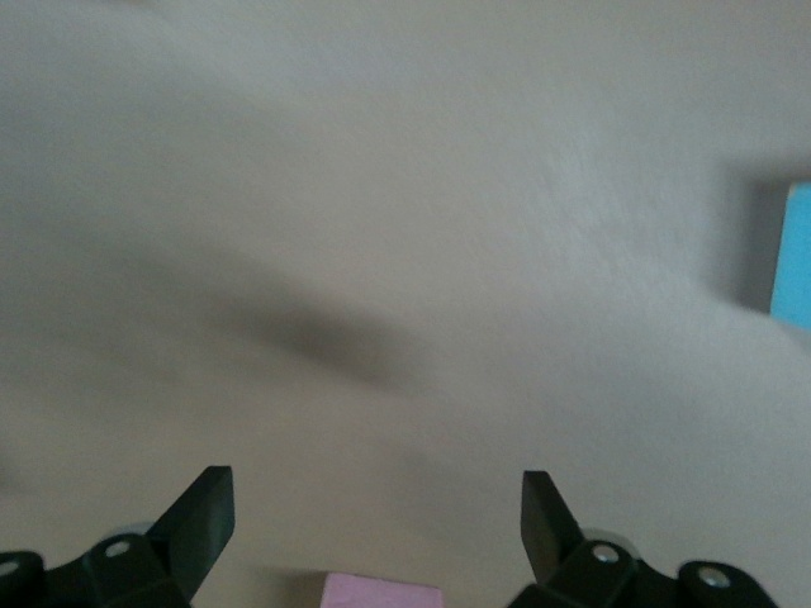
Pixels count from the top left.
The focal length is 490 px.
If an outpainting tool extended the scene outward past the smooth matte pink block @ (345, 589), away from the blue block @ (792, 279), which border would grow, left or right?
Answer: Left.
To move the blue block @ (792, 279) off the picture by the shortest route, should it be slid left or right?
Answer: Right.
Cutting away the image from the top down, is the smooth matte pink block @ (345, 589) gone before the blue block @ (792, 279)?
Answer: No.
